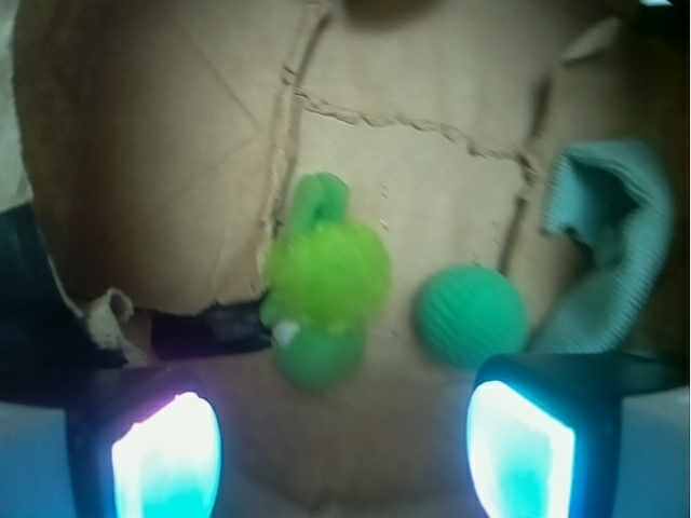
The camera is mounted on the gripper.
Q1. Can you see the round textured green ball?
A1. Yes.

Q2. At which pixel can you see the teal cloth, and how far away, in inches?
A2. 605,254, 5 inches

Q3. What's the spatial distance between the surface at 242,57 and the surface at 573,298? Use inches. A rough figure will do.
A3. Approx. 7 inches.

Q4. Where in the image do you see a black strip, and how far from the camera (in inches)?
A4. 211,329, 6 inches

